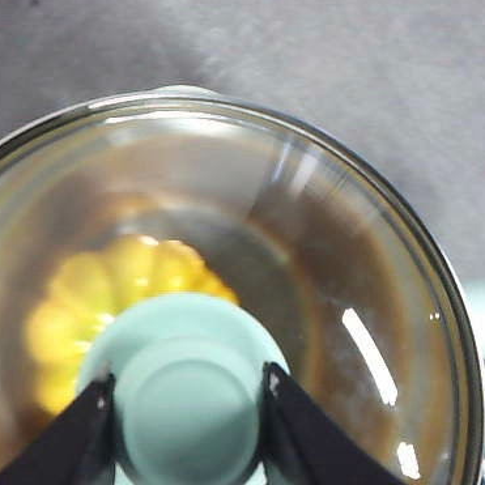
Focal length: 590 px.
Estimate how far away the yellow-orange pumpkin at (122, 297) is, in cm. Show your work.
Actual size ≈ 5.4 cm
Edges: (28, 355), (196, 253)
Size in the image = √((196 - 28)² + (355 - 253)²) = 197 px
Distance from the camera = focal length · actual size / size in the image = 590 · 5.4 / 197 = 16.2 cm
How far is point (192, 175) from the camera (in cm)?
16.2
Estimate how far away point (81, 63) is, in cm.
32.2
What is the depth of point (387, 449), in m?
0.155
